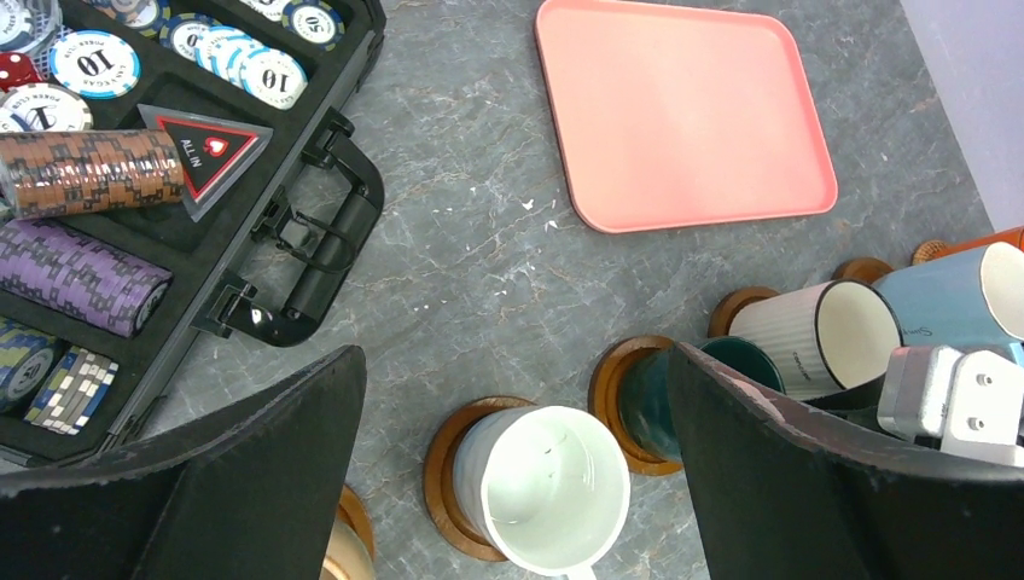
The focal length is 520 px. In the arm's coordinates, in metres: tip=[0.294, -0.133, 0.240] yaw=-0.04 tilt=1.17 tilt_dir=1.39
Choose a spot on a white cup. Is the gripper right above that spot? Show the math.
White cup: pixel (542, 474)
Where the gripper would land: (409, 401)
Gap right in the image ≈ 0.094 m
Gap up in the image ≈ -0.050 m
Image right, in the arm's axes = (cos(yaw), sin(yaw)) = (cos(-0.04), sin(-0.04)) = (0.999, -0.040)
Image up, in the arm's axes = (-sin(yaw), cos(yaw)) = (0.040, 0.999)
Move = gap right × image right + gap up × image up = 0.094 × (0.999, -0.040) + (-0.050) × (0.040, 0.999) = (0.092, -0.054) m
Goal = tip + move = (0.294, -0.133) + (0.092, -0.054) = (0.386, -0.187) m
Length of the move = √(0.092² + (-0.054)²) = 0.107 m
Lined up (within 0.02 m)? 0.107 ≥ 0.02, so no
